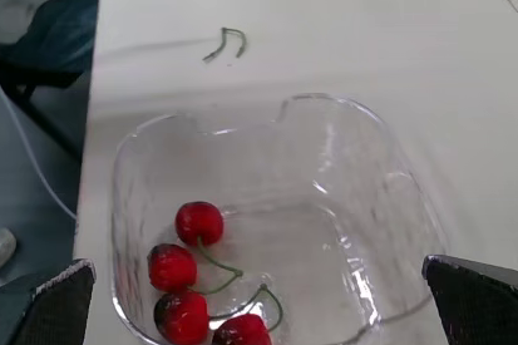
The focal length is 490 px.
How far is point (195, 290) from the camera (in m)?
0.30
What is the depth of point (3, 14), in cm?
89.6
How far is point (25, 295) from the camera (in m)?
0.07
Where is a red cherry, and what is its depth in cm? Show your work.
Pixel: (198, 220)
Endpoints: (176, 223), (222, 223)
Apparent size = 222 − 176 = 46 px
Actual size ≈ 2.9 cm
Distance = focal length × actual size / apparent size = 490 × 2.9 / 46 = 30.9 cm
